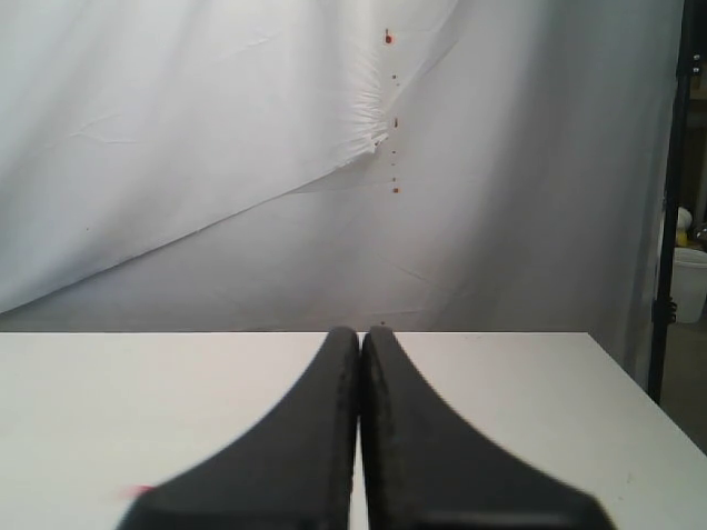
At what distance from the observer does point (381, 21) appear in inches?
33.27

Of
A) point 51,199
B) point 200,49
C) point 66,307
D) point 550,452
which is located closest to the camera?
point 550,452

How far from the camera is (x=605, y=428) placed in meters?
0.52

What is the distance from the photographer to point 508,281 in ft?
3.23

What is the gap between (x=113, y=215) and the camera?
92.2 centimetres

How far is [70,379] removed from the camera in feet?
1.97

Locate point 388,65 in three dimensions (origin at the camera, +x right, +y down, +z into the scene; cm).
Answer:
(5.6, -32.0, 86.6)

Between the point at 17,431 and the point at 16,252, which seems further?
the point at 16,252

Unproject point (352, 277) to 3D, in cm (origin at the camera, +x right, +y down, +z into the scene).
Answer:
(-0.1, 2.2, 97.1)

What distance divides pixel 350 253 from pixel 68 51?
54.3 centimetres

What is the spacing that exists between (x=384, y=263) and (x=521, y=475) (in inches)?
35.58

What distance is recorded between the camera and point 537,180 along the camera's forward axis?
36.77 inches

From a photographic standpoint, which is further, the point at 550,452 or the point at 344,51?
the point at 344,51

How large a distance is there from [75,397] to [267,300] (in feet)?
1.45

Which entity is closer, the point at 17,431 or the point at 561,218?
the point at 17,431

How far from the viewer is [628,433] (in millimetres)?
515

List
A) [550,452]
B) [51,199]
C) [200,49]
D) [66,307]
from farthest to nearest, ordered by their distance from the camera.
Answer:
[66,307]
[51,199]
[200,49]
[550,452]

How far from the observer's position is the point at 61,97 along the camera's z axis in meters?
0.85

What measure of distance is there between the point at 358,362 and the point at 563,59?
35.83 inches

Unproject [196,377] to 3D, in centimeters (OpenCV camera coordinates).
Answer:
(-17.1, 12.2, 60.5)

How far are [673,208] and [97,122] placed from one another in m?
0.95

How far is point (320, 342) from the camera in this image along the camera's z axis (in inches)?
27.02

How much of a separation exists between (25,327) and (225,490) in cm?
110.0
